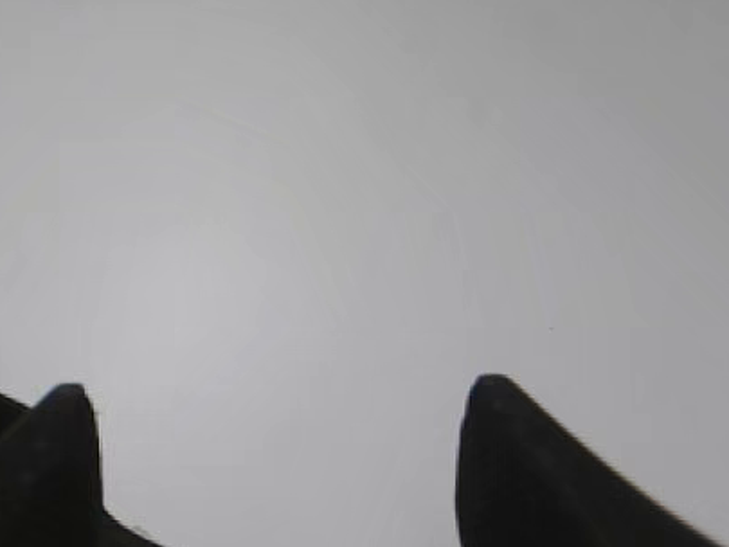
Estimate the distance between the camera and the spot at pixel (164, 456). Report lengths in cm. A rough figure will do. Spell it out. Thirty-three centimetres.
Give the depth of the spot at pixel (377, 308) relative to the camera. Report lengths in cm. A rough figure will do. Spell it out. Thirty-six centimetres.
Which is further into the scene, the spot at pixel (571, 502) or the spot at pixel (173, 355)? The spot at pixel (173, 355).
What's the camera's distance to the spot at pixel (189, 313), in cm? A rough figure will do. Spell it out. Thirty-five centimetres.
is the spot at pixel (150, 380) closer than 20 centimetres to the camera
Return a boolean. False
